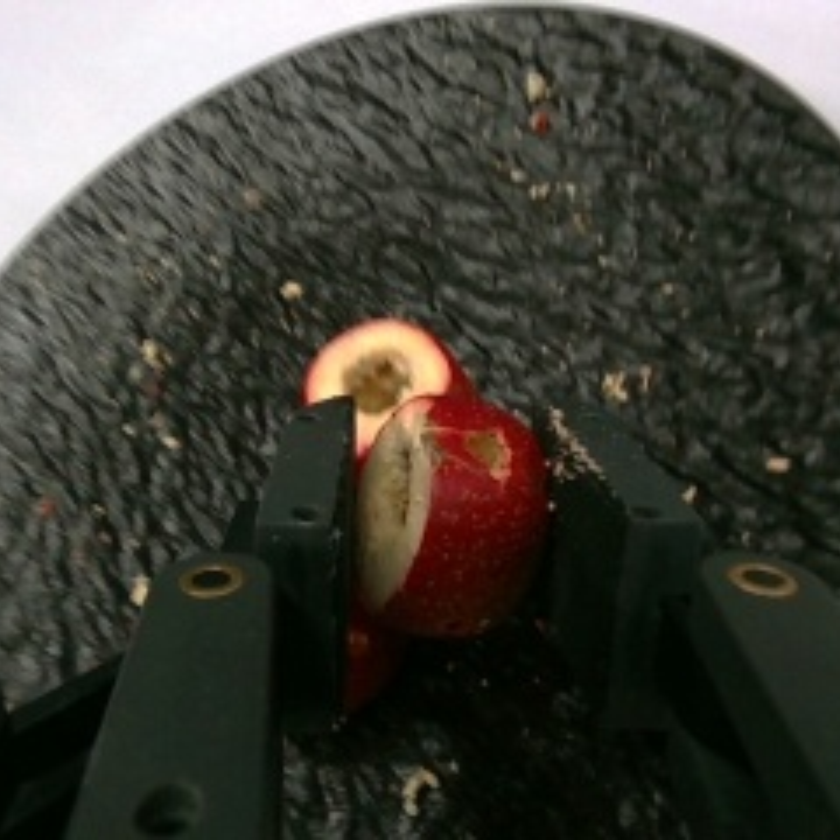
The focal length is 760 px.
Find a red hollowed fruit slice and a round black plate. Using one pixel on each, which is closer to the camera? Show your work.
Red hollowed fruit slice: pixel (449, 498), depth ≈ 8.4 cm
Round black plate: pixel (635, 243), depth ≈ 13.4 cm
Comparison: 8.4 < 13.4
Closer: red hollowed fruit slice
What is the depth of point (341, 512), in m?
0.079
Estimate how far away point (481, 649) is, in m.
0.114
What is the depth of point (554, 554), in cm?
9.1
